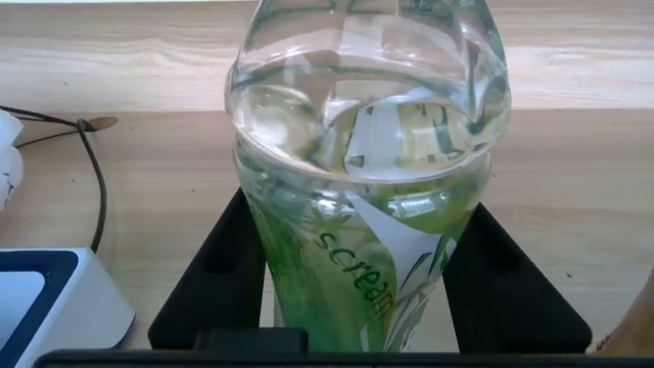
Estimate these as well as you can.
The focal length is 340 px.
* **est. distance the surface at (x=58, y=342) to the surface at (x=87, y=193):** 22.2cm
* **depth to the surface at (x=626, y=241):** 27.1cm
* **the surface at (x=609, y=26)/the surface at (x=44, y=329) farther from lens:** the surface at (x=609, y=26)
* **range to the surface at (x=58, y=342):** 15.2cm
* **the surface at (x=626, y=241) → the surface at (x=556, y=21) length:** 27.4cm
